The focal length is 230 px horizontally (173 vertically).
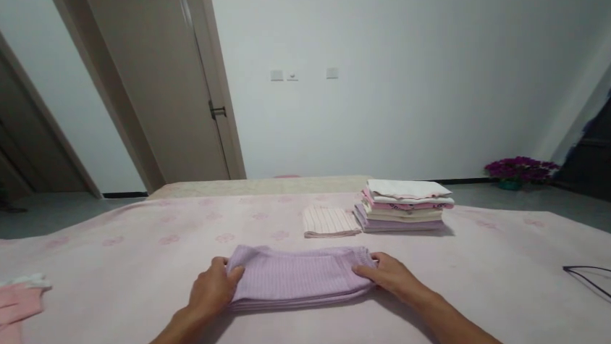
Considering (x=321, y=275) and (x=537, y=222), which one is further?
(x=537, y=222)

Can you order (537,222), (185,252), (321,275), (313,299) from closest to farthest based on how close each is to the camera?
(313,299) → (321,275) → (185,252) → (537,222)

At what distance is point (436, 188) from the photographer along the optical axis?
0.588 metres

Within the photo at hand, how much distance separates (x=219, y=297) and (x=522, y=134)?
8.988 ft

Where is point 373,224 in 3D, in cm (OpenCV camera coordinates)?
(18.0, 18.4, 57.7)

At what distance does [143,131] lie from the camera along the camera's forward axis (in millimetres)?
2084

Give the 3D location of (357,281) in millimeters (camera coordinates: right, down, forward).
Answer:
(93, 256, 365)

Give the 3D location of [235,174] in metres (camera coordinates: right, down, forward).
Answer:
(-0.671, 0.037, 2.203)

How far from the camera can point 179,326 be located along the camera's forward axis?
24.8 cm

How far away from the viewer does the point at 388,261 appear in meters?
0.369

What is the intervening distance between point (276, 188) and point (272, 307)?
2.221 ft

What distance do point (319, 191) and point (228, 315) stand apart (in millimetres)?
654

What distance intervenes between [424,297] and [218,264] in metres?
0.339

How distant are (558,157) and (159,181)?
3.747 metres

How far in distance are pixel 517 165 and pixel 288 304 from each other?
8.965 ft

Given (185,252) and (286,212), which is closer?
(185,252)

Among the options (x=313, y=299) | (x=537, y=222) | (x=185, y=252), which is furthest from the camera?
(x=537, y=222)

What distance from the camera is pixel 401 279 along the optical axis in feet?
1.060

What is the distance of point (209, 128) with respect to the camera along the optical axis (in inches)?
82.41

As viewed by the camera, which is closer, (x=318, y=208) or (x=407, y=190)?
(x=407, y=190)

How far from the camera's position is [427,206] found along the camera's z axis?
1.788 feet

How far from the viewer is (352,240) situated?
1.802 ft

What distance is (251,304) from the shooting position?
330mm
